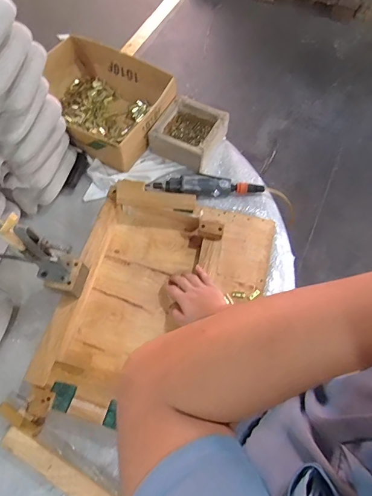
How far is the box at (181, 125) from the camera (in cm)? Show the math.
Edge pixels: (159, 119), (220, 146)
Actual span across the line of sight ~ 18.1 cm
Span in the image = sqrt((220 - 159)**2 + (146 - 119)**2) = 67 px
Focal length ~ 350 px
Depth = focal length * actual span / span in the image = 350 * 18.1 / 67 = 94.6 cm
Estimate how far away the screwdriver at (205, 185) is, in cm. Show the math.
Edge pixels: (148, 183), (265, 190)
Actual span across the line of sight ~ 30.1 cm
Span in the image = sqrt((265 - 148)**2 + (190 - 183)**2) = 117 px
Depth = focal length * actual span / span in the image = 350 * 30.1 / 117 = 90.0 cm
